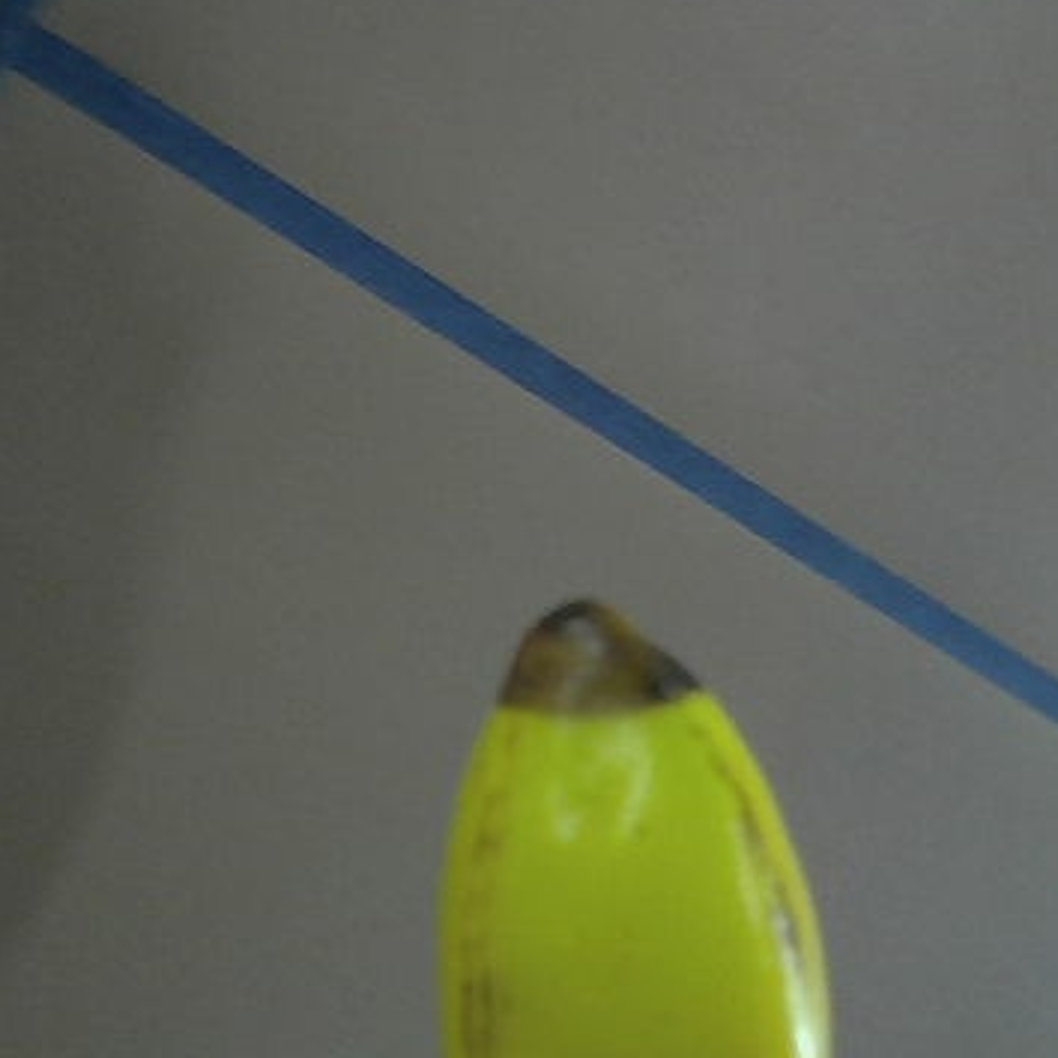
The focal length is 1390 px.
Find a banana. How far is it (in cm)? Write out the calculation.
Pixel: (635, 1020)
Edges: (443, 889), (805, 889)
Apparent span = 805 − 443 = 362 px
Physical span ≈ 3.4 cm
Depth = focal length × physical span / apparent span = 1390 × 3.4 / 362 = 13.1 cm
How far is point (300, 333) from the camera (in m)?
0.279
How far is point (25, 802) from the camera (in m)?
0.261
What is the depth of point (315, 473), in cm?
28.1
